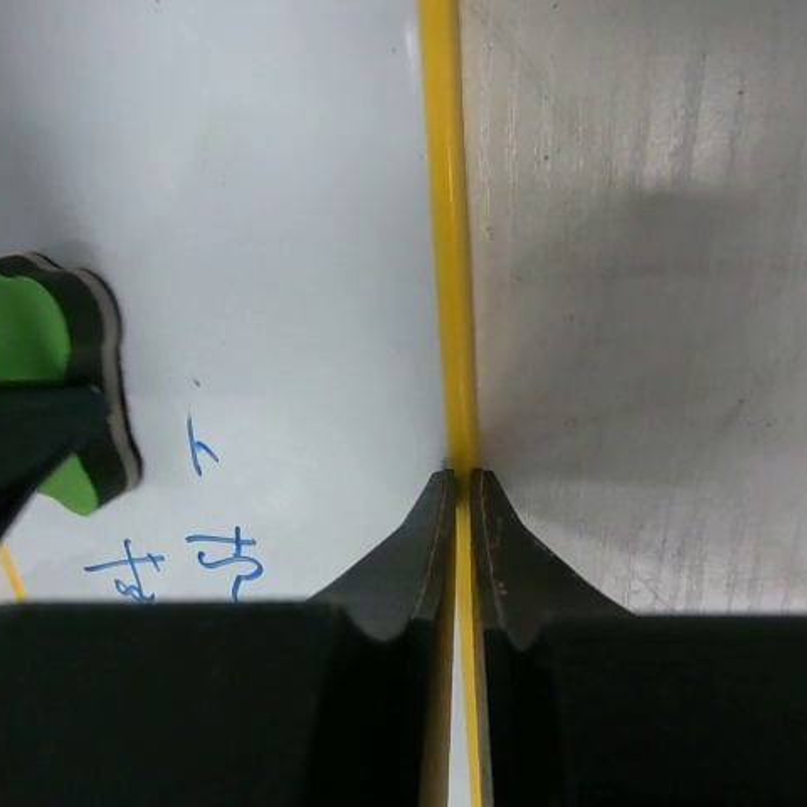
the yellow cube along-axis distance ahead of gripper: No yellow cube in this image
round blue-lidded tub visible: False
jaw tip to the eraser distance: 12.0 centimetres
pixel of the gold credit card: Not in frame
